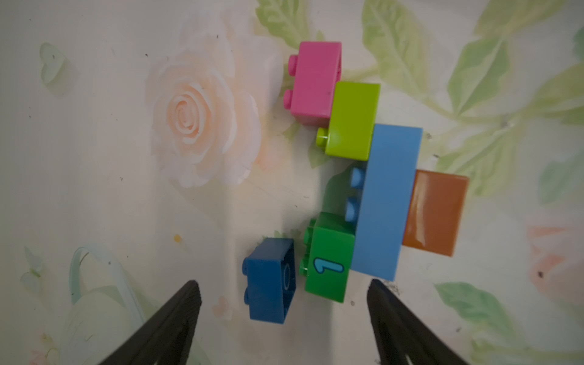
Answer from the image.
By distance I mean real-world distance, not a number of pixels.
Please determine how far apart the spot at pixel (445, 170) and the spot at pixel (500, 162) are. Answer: 25mm or so.
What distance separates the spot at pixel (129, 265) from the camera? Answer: Maybe 177mm.
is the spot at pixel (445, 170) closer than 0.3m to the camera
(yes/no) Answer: Yes.
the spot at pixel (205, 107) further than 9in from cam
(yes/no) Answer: No.
